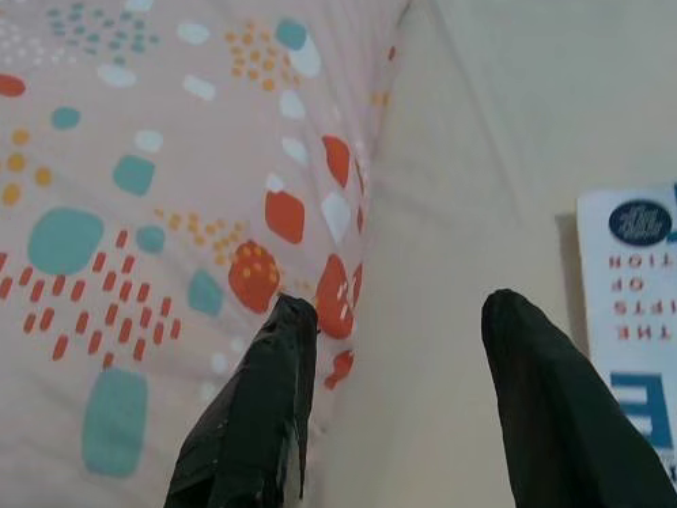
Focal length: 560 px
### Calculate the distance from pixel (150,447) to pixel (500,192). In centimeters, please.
28.4

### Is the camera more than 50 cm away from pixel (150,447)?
No.

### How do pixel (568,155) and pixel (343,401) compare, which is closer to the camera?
pixel (343,401)

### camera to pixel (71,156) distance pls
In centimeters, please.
24.4

